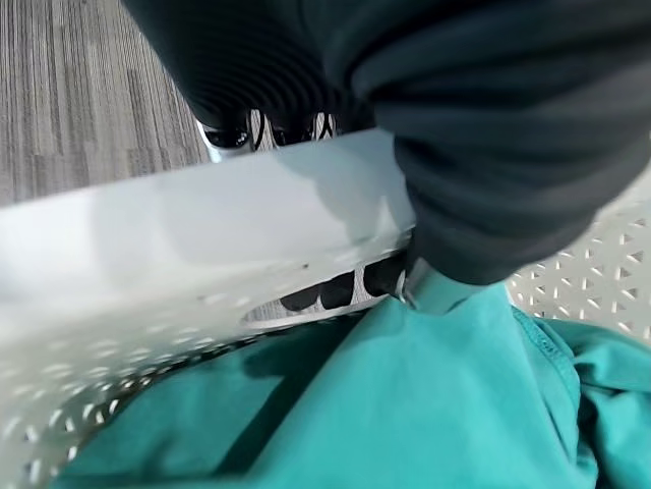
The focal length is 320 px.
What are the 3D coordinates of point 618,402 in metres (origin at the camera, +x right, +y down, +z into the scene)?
(0.127, 0.062, 0.141)

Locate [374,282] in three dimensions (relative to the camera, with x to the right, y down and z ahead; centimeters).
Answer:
(1.5, 0.7, 11.1)

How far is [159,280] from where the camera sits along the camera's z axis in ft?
0.200

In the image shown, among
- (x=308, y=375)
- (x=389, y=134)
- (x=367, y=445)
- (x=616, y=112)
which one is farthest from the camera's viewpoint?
(x=308, y=375)

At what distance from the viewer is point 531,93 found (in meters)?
0.045

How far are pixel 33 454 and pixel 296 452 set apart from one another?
85 mm

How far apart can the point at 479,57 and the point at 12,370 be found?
101 mm

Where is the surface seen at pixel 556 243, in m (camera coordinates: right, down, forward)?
(0.048, -0.004, 0.068)

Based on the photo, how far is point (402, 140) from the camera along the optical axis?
65mm

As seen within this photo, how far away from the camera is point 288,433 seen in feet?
0.295

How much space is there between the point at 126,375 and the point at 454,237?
0.109 metres

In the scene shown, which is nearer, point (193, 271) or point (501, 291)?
point (193, 271)

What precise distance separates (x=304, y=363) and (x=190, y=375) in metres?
0.042

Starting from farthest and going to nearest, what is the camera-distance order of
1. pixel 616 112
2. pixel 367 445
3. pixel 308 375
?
pixel 308 375
pixel 367 445
pixel 616 112

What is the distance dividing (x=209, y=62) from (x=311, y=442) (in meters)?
0.096

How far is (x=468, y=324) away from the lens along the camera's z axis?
0.119 m

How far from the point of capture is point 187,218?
0.063m

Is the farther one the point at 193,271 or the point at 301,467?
the point at 301,467

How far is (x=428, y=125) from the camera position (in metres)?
0.056

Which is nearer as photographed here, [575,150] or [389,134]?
[575,150]

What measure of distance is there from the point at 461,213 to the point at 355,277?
0.152 feet

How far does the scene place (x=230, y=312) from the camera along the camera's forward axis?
0.283 ft

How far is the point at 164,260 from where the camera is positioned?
0.061 metres
